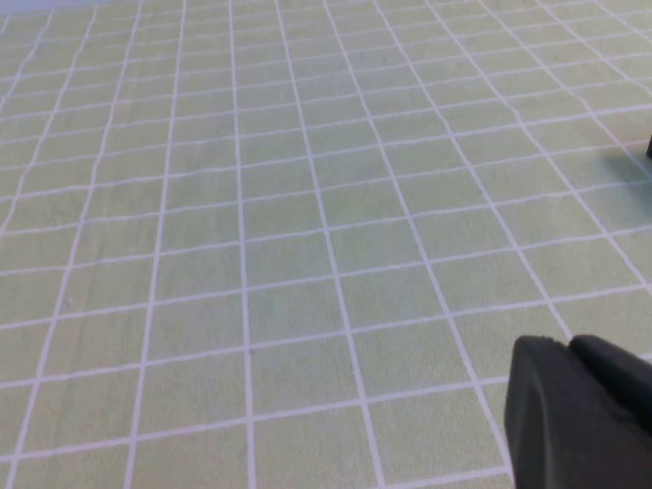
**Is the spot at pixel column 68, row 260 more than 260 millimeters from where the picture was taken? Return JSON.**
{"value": true}

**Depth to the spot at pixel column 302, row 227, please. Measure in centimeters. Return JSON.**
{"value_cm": 37.1}

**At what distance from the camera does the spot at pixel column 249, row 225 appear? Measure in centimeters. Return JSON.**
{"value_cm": 37.8}

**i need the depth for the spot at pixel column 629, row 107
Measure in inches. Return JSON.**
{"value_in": 17.3}

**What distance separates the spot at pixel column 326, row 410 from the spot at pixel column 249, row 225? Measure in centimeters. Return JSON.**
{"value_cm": 14.6}

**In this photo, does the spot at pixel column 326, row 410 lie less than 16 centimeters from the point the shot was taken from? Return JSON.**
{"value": false}

